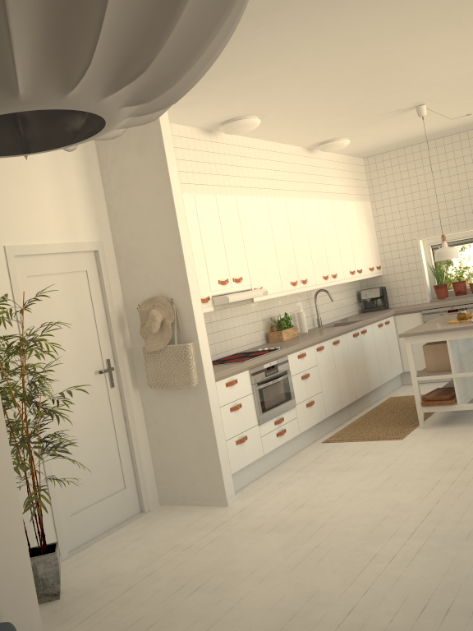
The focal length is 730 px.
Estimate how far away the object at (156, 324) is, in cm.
527.5
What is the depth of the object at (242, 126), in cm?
613.0
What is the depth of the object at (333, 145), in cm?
785.5
